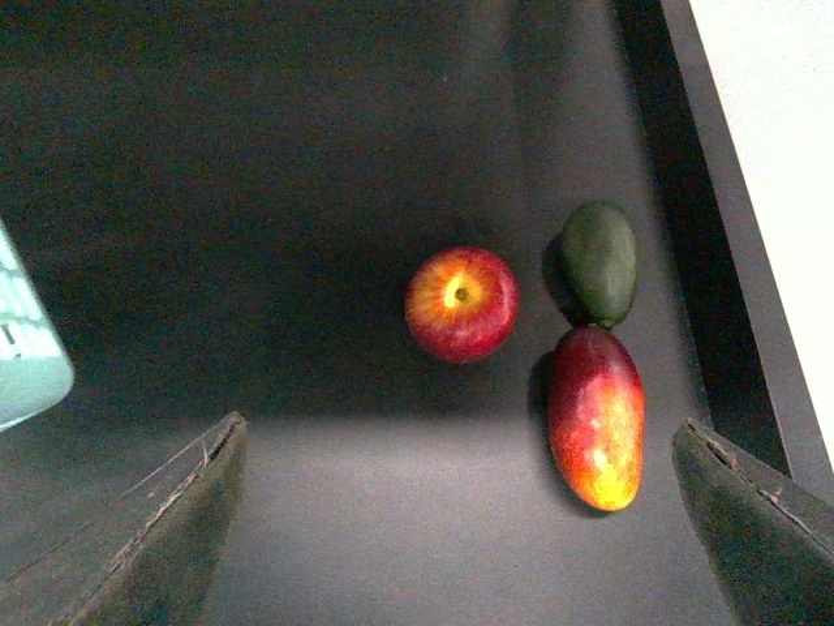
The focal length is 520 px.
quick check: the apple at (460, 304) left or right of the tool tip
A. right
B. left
A
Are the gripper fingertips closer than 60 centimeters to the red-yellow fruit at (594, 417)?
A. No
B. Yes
B
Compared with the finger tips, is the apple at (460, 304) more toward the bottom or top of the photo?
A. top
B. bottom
A
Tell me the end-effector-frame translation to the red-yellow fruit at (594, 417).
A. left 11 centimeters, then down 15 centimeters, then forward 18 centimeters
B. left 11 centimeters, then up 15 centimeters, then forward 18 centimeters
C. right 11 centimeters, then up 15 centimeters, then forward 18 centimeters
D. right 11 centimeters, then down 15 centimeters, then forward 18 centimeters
D
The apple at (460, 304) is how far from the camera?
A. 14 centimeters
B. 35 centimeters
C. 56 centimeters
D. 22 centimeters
B
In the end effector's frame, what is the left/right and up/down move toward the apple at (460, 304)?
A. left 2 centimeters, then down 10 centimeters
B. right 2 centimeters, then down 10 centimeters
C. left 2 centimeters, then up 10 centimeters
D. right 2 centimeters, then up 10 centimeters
B
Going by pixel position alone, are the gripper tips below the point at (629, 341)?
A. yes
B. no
A
